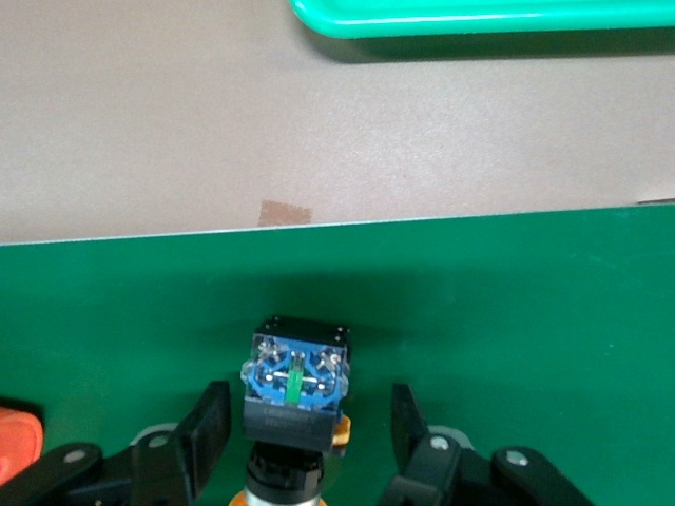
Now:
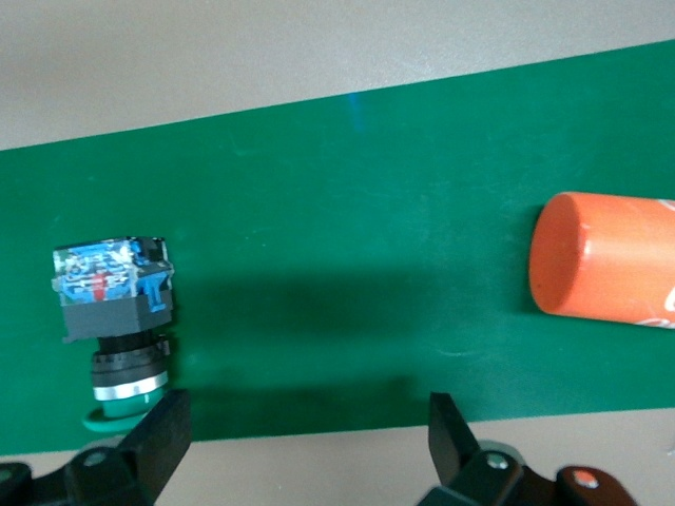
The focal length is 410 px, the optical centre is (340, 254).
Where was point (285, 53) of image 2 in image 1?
[135, 154]
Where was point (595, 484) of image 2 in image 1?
on the gripper
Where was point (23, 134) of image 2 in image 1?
out of view
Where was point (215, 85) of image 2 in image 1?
[66, 180]
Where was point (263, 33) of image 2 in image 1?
[114, 133]
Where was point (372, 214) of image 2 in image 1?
[148, 359]
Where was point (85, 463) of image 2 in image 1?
on the gripper
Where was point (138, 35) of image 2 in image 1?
out of view
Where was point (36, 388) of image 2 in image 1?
out of view
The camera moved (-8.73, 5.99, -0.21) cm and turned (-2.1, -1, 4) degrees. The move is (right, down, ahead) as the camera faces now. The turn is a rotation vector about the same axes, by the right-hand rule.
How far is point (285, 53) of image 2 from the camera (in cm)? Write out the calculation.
Same point in image 1: (135, 154)
Lens distortion: small
With the camera's turn undone = (135, 154) rotated by (2.1, 1, -4) degrees = (135, 153)
Parallax in x = 135 - 285 = -150 px
Pixels from centre = 135 - 340 = -205 px
Depth = (focal length * move right - pixels from centre * move ahead) / parallax = (410 * (-8.73) - (-205) * (-0.21)) / (-150) = (-3579.3 - 43.05) / (-150) = -3622.35 / (-150) = 24.1 cm
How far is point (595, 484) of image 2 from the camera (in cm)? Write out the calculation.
Same point in image 1: it moves with the camera, so can't triangulate
Depth by eye ~ 9.3 cm
